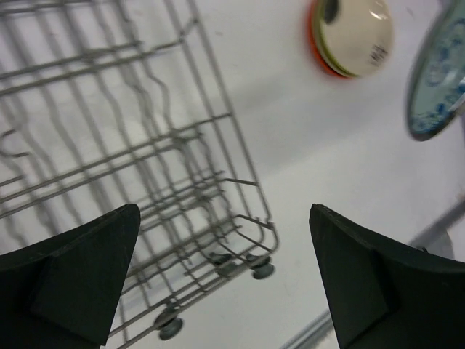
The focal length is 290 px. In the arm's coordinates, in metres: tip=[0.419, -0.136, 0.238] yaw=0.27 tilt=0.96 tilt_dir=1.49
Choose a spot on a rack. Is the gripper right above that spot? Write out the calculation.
Rack: pixel (145, 145)
Spot straight below the gripper: (148, 190)
Gap right in the picture ≈ -0.004 m
Gap up in the picture ≈ 0.055 m
Picture right, in the arm's axes = (cos(yaw), sin(yaw)) = (cos(0.27), sin(0.27)) = (0.964, 0.267)
Picture up, in the arm's axes = (-sin(yaw), cos(yaw)) = (-0.267, 0.964)
Move = gap right · picture right + gap up · picture up = -0.004 · (0.964, 0.267) + 0.055 · (-0.267, 0.964) = (-0.019, 0.052) m
Target = tip + move = (0.419, -0.136) + (-0.019, 0.052) = (0.400, -0.084) m
Distance to move = √((-0.019)² + 0.052²) = 0.055 m
Lined up (within 0.02 m)? 0.055 ≥ 0.02, so no
